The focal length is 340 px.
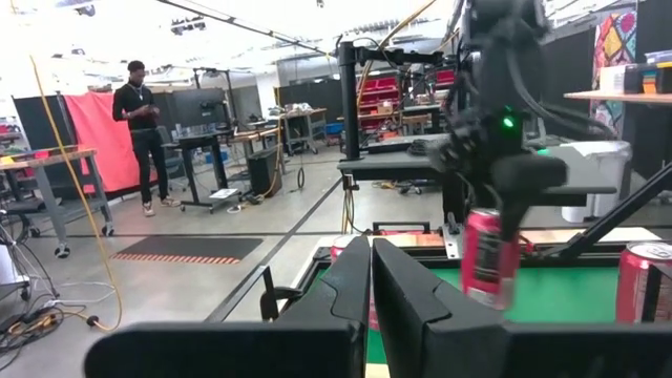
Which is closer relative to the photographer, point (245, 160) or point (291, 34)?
point (245, 160)

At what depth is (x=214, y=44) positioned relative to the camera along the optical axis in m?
5.318

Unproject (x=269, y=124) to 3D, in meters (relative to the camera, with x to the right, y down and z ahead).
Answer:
(-1.087, -1.057, 5.308)

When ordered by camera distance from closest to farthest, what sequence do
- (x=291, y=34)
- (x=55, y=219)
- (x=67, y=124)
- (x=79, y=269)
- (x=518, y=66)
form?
(x=518, y=66), (x=79, y=269), (x=55, y=219), (x=67, y=124), (x=291, y=34)

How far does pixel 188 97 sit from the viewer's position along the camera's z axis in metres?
3.817

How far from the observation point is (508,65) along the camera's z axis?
1.057 feet

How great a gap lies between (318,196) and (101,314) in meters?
2.568

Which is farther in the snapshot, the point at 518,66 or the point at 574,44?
the point at 574,44

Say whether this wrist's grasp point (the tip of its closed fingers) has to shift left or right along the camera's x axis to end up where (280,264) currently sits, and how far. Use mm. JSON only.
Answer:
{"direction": "left", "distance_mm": 475}

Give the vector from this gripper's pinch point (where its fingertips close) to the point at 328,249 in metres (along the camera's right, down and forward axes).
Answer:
(-0.036, 0.118, 0.706)

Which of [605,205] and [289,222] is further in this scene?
[289,222]

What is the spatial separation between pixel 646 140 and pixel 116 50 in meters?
6.496

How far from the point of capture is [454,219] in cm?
87.0

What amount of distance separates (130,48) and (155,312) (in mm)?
4552

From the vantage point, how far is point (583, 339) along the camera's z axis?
3.5 centimetres

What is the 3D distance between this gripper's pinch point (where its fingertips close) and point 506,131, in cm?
29.8

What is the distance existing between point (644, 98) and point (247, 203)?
393.9 centimetres

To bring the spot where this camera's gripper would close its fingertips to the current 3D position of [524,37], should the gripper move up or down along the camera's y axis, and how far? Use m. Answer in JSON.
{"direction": "up", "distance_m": 0.162}

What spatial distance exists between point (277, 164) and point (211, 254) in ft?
6.659

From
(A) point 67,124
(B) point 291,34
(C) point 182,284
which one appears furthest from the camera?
(B) point 291,34

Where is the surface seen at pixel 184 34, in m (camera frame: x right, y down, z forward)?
(-2.390, -2.442, 5.212)

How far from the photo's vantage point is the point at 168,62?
17.352 ft

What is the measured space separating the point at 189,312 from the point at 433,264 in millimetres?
2004

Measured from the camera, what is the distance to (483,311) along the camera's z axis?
61mm

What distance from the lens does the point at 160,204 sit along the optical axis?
15.811ft

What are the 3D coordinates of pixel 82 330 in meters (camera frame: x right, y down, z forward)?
(-1.645, 0.885, 2.157)

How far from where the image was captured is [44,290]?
8.790 ft
